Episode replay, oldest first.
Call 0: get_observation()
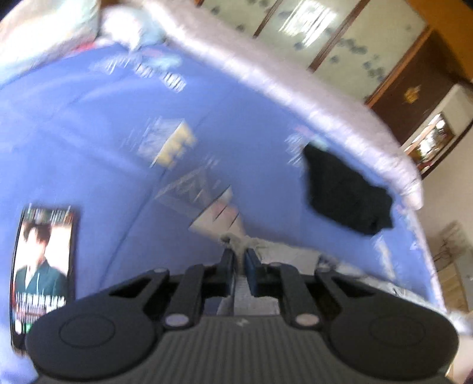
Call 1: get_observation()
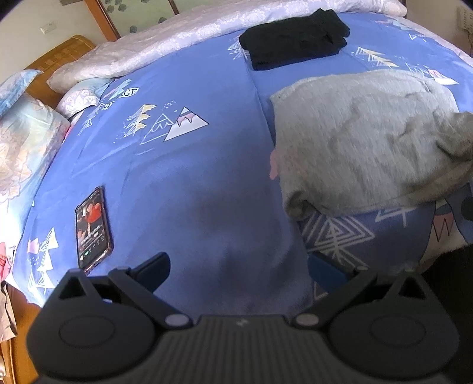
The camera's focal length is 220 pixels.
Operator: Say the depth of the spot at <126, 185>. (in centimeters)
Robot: The z-distance from the camera to the spot at <126, 185> is 32 cm.
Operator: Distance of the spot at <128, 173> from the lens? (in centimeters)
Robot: The spot at <128, 173> sits 34 cm from the camera.
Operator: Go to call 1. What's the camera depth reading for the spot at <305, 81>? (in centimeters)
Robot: The distance from the camera to the spot at <305, 81> comes out to 26 cm.
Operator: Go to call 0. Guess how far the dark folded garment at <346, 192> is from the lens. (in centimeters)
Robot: Along the camera's viewing axis, the dark folded garment at <346, 192> is 44 cm out.
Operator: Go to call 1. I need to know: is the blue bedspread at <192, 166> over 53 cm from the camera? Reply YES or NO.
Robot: NO.
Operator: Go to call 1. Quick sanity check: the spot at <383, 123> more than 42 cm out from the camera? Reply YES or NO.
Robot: NO.
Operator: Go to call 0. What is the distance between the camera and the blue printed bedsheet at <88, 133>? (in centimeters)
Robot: The camera is separated from the blue printed bedsheet at <88, 133> by 27 cm.
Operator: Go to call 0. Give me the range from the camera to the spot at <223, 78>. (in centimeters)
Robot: The spot at <223, 78> appears at a camera distance of 66 cm.
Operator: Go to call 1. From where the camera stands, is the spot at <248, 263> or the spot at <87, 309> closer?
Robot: Comparing the spot at <248, 263> with the spot at <87, 309>, the nearer to the camera is the spot at <87, 309>.
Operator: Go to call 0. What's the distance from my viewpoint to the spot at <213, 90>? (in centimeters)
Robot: The range from the camera to the spot at <213, 90> is 56 cm.
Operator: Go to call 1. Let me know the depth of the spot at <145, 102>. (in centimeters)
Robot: Looking through the camera, the spot at <145, 102> is about 50 cm away.
